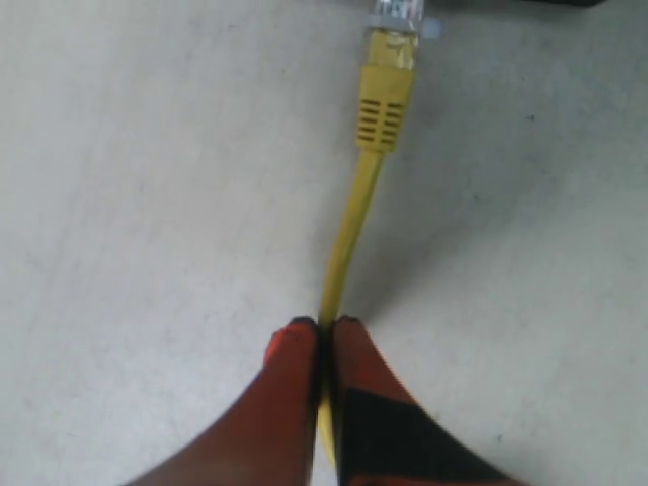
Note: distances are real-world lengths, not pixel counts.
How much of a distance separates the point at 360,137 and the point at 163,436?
0.103 m

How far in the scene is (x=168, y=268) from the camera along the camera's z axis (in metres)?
0.136

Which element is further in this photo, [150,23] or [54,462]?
[54,462]

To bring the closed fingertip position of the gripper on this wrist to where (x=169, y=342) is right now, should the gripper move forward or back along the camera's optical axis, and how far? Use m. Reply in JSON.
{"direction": "forward", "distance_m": 0.020}

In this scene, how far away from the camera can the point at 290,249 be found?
0.439ft

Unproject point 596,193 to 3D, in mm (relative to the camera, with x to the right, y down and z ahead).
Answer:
(70, -7, 128)

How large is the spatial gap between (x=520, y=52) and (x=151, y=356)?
0.414ft

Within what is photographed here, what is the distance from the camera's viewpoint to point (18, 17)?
5.04 inches

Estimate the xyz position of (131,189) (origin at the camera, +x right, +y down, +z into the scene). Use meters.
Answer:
(-0.051, -0.008, 0.133)

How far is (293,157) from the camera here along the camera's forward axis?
0.130 m

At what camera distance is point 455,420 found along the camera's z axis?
13.9 centimetres

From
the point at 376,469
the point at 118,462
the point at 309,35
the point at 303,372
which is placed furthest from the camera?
the point at 118,462

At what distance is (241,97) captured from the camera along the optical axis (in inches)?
5.04

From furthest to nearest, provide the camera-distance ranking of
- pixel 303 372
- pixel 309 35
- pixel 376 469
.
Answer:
pixel 309 35, pixel 303 372, pixel 376 469

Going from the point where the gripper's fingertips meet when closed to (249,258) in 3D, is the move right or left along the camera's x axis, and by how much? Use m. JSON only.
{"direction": "left", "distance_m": 0.021}

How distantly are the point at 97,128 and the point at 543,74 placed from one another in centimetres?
11.4

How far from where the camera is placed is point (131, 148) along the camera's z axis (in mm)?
131

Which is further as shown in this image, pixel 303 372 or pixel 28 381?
pixel 28 381

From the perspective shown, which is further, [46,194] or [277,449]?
[46,194]

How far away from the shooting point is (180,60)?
12.7 cm

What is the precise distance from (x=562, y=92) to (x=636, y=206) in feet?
0.114

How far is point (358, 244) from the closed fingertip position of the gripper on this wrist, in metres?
0.030

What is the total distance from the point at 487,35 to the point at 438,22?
0.012 meters

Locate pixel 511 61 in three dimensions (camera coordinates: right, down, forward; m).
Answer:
(0.047, -0.039, 0.124)

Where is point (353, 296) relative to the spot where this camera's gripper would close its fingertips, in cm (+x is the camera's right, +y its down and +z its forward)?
(0.7, -1.1, 1.5)

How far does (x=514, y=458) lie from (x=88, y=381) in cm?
12.2

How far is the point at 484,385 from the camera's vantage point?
0.137 meters
